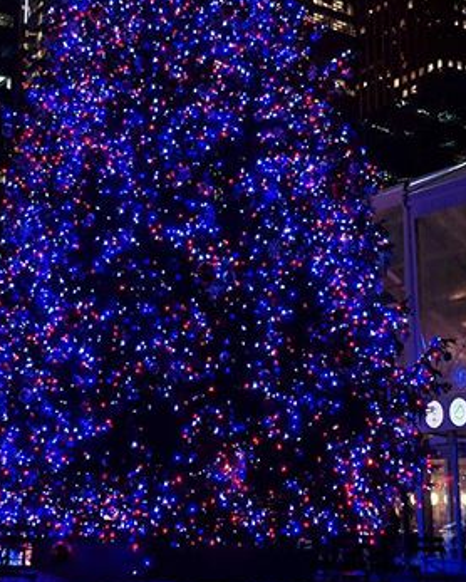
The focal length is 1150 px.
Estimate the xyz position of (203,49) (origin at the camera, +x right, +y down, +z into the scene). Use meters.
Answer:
(-0.47, -3.90, 18.33)

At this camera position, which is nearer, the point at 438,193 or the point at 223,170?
the point at 223,170

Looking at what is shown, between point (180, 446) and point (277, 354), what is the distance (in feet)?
6.62

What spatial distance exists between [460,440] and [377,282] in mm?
12574

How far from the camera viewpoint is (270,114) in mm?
18421

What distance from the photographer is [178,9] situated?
60.4ft

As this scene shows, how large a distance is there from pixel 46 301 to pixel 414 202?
16.8 m

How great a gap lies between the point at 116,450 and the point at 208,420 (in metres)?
1.45

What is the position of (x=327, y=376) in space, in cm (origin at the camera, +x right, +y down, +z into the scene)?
(143, 128, 1769)

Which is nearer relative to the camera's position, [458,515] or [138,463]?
[138,463]

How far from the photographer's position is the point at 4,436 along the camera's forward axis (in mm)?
17957

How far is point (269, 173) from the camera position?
18.0 meters

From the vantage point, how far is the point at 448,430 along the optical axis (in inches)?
1178

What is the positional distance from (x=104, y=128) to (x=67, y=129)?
75 cm

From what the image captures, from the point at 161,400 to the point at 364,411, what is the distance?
10.7 feet

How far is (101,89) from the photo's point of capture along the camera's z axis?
1837 centimetres

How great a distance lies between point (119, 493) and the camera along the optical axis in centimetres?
1717

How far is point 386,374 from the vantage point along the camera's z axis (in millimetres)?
18521

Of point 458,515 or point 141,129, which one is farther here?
point 458,515

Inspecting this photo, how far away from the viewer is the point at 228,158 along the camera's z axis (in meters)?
18.0

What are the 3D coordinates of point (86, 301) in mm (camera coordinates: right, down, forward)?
(-2237, 145, 17571)
